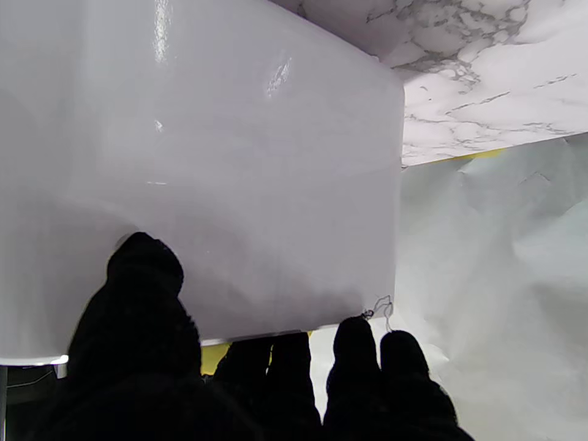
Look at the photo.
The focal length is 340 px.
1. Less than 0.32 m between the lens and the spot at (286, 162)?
yes
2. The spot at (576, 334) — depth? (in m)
0.557
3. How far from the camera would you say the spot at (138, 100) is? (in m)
0.110
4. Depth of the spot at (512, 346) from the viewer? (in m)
0.622
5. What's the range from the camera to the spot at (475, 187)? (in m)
0.701
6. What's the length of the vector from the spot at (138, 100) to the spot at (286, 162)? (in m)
0.061
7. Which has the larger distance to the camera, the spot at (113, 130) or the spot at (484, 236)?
spot at (484, 236)
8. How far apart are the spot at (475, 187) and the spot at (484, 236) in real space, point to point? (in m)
0.103
